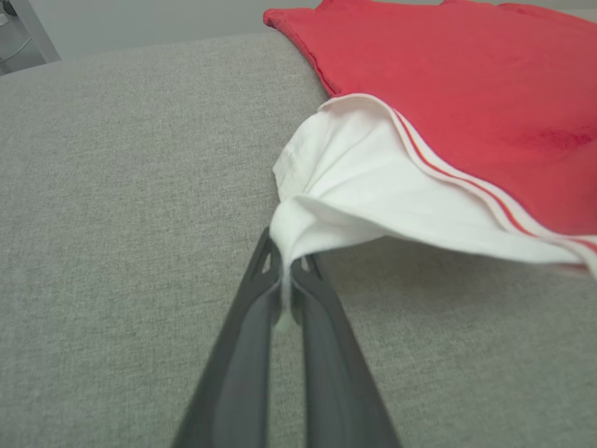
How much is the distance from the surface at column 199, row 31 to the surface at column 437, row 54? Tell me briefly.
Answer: Just about 42.2 cm.
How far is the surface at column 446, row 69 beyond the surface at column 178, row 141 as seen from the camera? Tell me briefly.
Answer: 5.5 cm farther.
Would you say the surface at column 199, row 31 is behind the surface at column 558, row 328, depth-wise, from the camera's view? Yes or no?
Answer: Yes
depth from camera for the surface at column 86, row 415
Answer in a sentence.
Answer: That's 11.5 cm.
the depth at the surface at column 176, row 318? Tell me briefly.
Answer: About 13.5 cm from the camera.
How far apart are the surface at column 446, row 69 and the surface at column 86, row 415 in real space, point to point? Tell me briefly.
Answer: Roughly 32.2 cm in a straight line.
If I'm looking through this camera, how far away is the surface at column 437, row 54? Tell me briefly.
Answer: Close to 26.5 cm.
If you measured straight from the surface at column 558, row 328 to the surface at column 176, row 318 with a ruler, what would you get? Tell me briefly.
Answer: Somewhere around 17.4 cm.
